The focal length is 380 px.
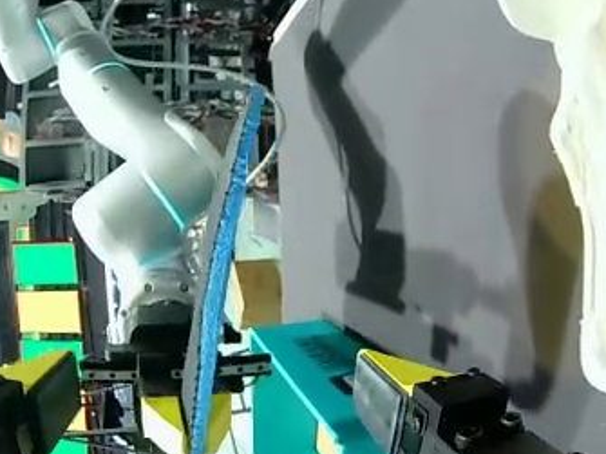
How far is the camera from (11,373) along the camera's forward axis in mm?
68

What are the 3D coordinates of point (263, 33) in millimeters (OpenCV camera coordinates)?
(-250, -1435, 2581)

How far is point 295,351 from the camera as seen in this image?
1.727 ft

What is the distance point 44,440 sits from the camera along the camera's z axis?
0.212ft

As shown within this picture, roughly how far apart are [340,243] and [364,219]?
87 mm

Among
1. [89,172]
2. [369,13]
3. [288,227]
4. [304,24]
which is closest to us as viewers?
[369,13]

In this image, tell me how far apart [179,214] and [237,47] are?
2.64 metres

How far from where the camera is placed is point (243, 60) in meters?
2.71

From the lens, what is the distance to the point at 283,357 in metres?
0.51

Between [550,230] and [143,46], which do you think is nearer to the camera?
[550,230]

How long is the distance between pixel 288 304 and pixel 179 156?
577 mm

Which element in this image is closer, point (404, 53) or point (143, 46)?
point (404, 53)

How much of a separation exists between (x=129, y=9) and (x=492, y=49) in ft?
8.30

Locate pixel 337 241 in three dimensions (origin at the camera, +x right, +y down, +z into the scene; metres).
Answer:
(0.057, 0.024, 0.635)

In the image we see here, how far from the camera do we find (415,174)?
0.43 metres

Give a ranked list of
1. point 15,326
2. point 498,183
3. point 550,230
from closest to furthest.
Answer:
point 550,230
point 498,183
point 15,326

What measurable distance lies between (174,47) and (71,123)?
79.5cm

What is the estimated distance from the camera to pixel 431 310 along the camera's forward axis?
40.7cm

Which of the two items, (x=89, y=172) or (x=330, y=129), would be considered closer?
(x=330, y=129)

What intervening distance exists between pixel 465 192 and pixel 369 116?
20.8cm

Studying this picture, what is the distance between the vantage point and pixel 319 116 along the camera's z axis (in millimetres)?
673

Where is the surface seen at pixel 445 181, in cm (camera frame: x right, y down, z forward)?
(15.0, -4.5, 37.8)

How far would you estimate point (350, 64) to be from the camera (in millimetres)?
544
